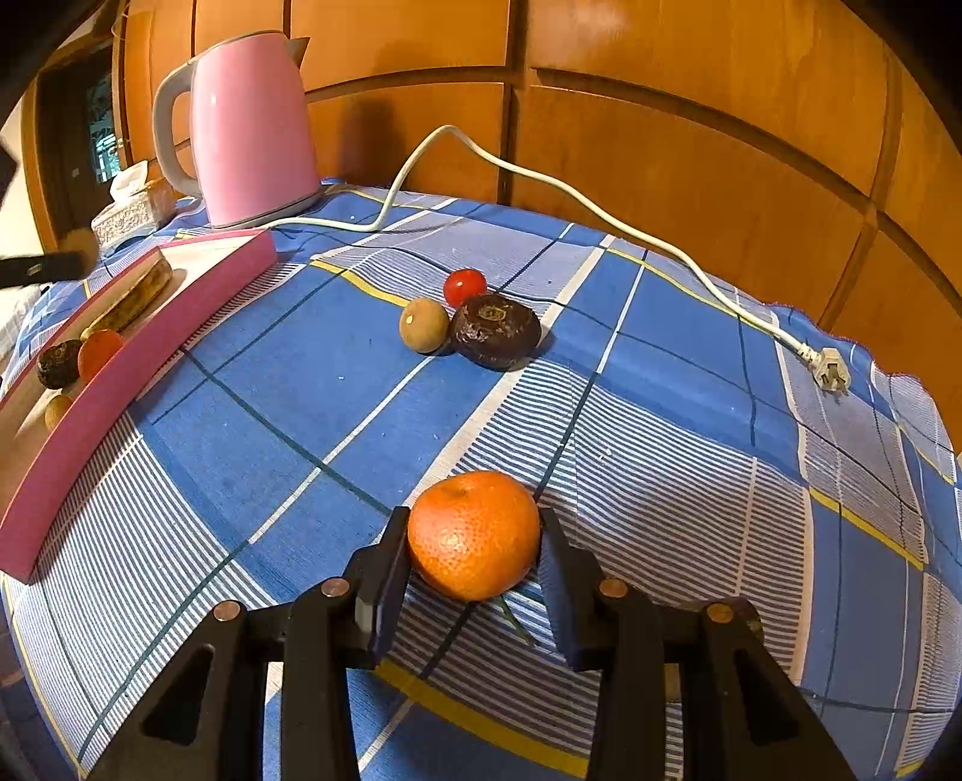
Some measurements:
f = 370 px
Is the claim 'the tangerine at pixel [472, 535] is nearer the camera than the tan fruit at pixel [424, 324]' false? No.
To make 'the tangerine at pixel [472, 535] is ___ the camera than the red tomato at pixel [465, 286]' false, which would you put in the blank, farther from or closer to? Farther from.
